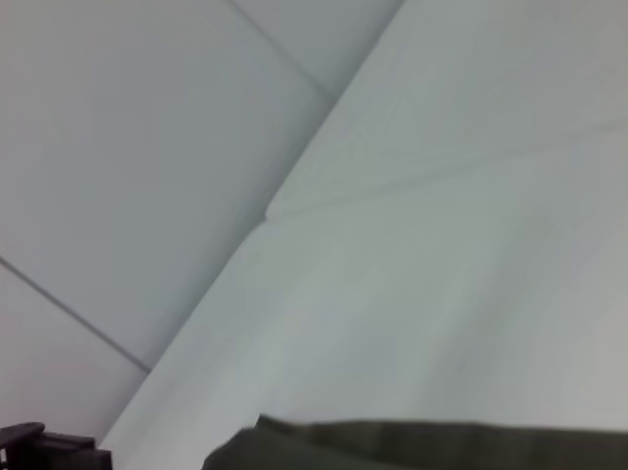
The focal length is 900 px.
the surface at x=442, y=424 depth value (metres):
0.470
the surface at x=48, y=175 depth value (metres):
0.932
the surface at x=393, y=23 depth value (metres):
1.154
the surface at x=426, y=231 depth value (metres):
0.683
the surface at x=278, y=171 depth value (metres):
1.074
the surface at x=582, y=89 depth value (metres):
0.651
